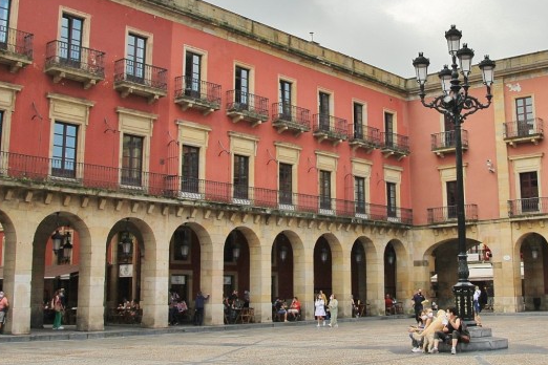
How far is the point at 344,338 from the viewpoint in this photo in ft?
69.3

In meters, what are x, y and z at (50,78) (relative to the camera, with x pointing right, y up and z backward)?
(-6.70, 3.18, -25.13)

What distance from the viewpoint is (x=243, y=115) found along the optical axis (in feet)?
99.9

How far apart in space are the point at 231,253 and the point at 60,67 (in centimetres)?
1278

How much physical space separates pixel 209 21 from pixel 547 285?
1975cm

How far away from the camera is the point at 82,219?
2524cm

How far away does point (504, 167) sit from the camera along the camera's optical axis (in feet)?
119

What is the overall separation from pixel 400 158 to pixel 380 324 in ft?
38.1

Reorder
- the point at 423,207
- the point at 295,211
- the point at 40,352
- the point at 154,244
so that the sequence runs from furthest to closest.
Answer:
the point at 423,207 → the point at 295,211 → the point at 154,244 → the point at 40,352

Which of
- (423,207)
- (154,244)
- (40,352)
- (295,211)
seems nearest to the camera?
(40,352)

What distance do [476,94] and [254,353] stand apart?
80.3 ft

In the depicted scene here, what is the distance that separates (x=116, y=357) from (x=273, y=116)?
17.2 m

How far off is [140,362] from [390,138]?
25.1 m

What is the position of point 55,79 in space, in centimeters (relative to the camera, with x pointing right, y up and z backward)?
(-659, 315, -2519)

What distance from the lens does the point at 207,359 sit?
1547 centimetres

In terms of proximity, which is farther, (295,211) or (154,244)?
(295,211)

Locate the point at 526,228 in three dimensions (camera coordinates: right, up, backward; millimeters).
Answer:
(11159, -2046, -35332)

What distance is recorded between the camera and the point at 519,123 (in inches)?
1415

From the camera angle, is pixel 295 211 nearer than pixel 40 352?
No

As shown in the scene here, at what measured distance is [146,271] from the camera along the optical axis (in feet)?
90.2

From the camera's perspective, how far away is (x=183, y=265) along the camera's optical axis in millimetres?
32815

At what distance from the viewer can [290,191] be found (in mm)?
32689
